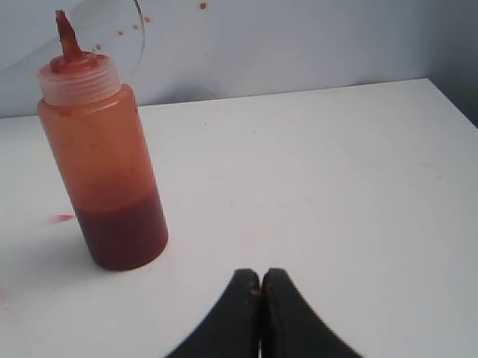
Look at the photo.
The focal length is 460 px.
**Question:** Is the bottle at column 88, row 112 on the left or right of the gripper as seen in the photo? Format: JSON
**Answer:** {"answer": "left"}

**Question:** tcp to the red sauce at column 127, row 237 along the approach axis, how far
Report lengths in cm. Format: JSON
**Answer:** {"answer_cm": 24.7}

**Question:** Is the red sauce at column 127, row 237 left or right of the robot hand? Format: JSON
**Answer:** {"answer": "left"}

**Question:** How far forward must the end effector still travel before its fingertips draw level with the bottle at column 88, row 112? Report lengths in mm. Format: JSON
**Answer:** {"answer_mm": 220}

